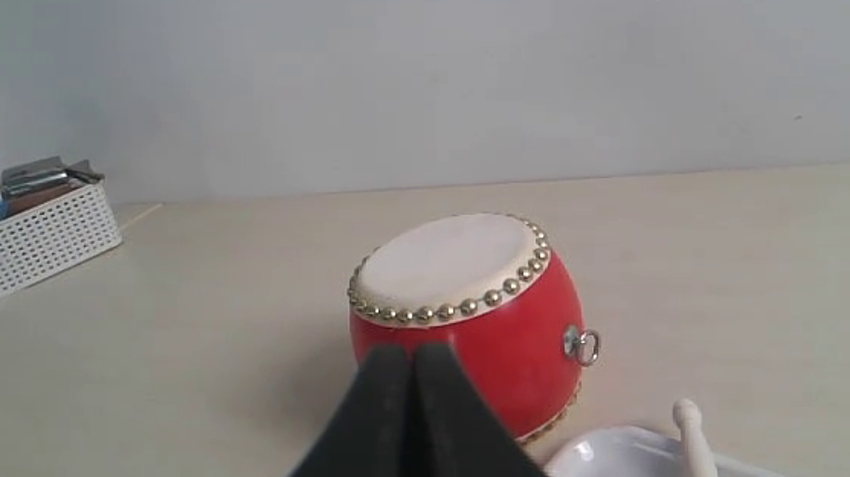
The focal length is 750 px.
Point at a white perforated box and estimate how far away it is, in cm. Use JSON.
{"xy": [66, 230], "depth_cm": 91.5}
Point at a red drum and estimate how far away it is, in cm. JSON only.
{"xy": [479, 284], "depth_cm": 38.7}
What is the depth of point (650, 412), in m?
0.415
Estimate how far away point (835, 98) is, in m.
0.582
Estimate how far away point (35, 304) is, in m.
0.840
